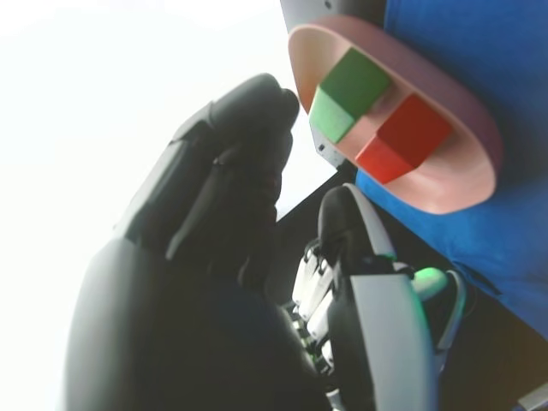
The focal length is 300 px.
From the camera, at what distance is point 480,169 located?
160 millimetres

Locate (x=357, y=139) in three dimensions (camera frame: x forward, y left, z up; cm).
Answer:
(26.2, -6.8, 8.3)

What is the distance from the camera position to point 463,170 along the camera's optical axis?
180 millimetres

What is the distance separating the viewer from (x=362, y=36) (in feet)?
0.469

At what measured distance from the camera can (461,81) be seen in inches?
5.61

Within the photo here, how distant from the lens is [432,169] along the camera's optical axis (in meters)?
0.213

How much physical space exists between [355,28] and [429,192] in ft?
0.426

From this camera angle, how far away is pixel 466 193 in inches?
7.11

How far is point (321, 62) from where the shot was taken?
210 mm

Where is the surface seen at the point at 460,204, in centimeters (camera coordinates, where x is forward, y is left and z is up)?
(18.8, -11.6, 1.9)

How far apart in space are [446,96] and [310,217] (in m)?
0.438

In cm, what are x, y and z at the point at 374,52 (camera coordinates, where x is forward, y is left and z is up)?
(13.9, -4.5, 8.7)

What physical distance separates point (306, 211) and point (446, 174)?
1.226ft

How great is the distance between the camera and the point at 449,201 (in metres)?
0.200

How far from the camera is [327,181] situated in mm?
550
